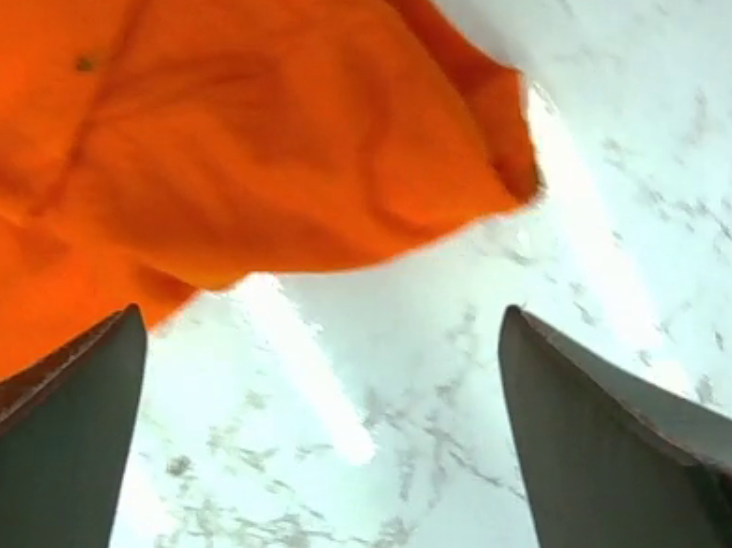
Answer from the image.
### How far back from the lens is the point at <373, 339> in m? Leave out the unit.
0.290

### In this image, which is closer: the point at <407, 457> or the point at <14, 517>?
point at <14, 517>

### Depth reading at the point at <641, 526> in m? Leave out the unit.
0.087

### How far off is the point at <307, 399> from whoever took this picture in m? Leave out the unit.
0.302

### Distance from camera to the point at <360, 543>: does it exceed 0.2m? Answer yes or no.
Yes

